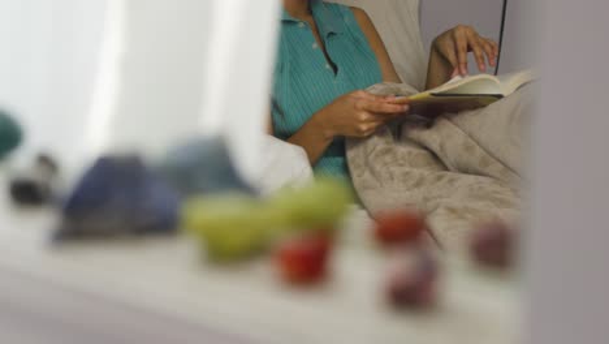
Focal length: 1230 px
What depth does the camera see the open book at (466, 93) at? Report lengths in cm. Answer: about 297 cm
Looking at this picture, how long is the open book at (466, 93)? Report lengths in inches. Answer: about 13 in
